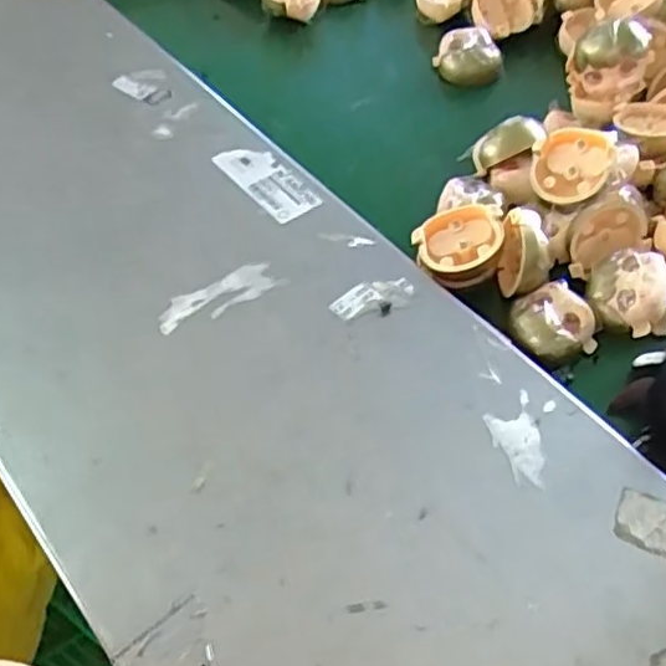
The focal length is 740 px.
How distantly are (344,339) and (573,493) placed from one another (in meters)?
0.142

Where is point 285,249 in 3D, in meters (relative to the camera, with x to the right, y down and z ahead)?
(-0.027, -0.048, 0.438)

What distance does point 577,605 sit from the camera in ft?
0.974

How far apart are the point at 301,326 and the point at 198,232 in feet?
0.311

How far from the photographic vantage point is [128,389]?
383mm

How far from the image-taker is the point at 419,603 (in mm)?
302

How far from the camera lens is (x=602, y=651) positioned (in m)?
0.285

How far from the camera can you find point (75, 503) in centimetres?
34.2

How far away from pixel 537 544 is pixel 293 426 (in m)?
0.128

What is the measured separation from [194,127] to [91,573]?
1.006 feet

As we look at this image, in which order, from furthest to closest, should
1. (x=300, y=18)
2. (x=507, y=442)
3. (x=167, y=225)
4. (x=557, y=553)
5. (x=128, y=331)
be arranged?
(x=300, y=18) > (x=167, y=225) > (x=128, y=331) > (x=507, y=442) > (x=557, y=553)

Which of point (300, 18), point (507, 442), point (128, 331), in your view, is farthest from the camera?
point (300, 18)

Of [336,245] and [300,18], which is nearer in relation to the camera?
[336,245]

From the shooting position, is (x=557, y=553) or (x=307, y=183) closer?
(x=557, y=553)

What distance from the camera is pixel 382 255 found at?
43.0 cm

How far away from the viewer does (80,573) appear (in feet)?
1.057

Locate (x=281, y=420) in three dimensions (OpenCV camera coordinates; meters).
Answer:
(-0.025, 0.043, 0.366)

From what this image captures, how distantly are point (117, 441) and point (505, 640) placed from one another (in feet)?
0.662

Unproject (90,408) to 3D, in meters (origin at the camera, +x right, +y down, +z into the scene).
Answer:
(-0.120, 0.038, 0.377)

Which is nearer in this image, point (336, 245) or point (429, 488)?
point (429, 488)

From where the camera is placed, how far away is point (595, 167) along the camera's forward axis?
443 millimetres

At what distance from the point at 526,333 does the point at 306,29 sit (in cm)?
35.4

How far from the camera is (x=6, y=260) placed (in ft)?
1.468
